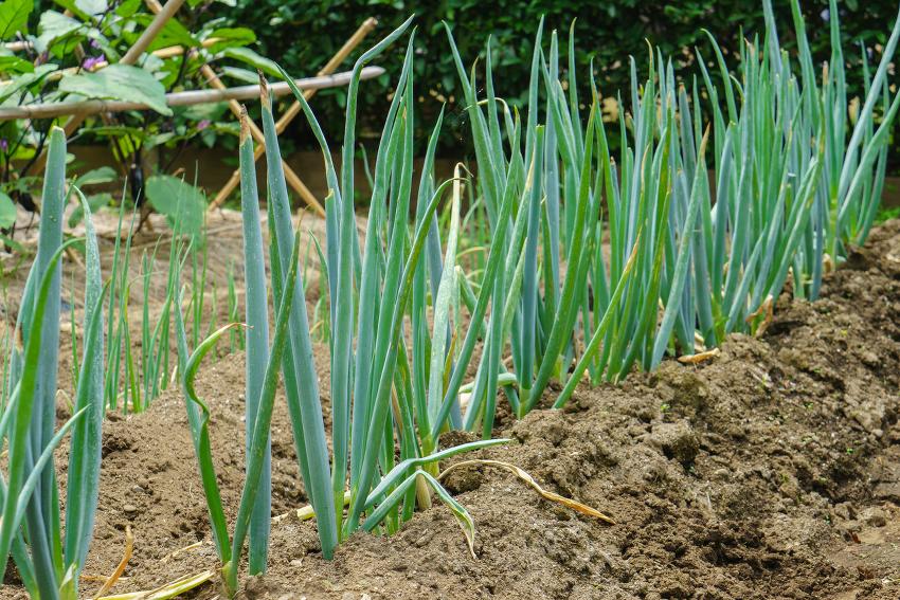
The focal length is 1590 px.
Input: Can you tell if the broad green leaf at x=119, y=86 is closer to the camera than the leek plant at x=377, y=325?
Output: No
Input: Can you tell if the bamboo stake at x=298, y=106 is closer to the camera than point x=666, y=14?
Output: Yes
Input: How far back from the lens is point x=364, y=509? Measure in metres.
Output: 1.627 m
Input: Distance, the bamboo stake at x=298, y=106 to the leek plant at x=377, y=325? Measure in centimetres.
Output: 182.3 cm
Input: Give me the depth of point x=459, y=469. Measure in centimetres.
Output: 176.7 cm
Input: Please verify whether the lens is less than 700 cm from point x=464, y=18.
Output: Yes
